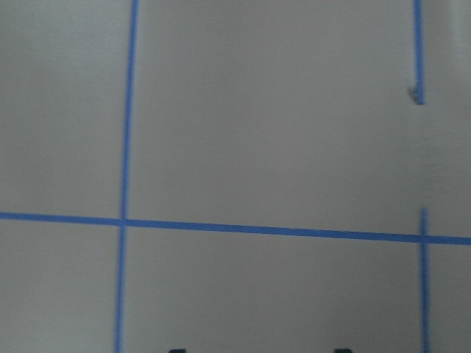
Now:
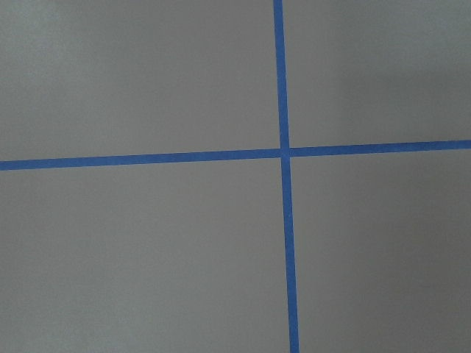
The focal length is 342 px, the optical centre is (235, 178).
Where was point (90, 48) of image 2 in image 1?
out of view
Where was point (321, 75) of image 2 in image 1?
[152, 164]
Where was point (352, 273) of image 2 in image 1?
[158, 323]
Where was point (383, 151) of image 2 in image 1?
[192, 228]
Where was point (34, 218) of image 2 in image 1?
out of view
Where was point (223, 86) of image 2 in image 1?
[80, 167]
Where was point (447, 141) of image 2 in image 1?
[243, 225]
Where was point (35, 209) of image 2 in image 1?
out of view
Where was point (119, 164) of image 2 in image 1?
[2, 217]
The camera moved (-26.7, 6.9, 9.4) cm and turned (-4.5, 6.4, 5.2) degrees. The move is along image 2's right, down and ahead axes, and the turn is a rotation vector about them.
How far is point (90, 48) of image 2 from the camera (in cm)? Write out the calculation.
Same point in image 1: out of view, so can't triangulate
Estimated depth ≈ 37.3 cm
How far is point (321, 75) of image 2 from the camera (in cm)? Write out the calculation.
Same point in image 1: (152, 164)
Lens distortion: small
With the camera's turn undone = (152, 164) rotated by (4.5, -6.4, -5.2) degrees = (107, 146)
Shift in x = 107 - 321 = -214 px
Pixels from centre = 107 - 235 = -128 px
Depth = (focal length · move right - pixels from centre · move ahead) / shift = (342 · (-26.7) - (-128) · 9.4) / (-214) = (-9131.4 - (-1203.2)) / (-214) = -7928.2 / (-214) = 37.0 cm
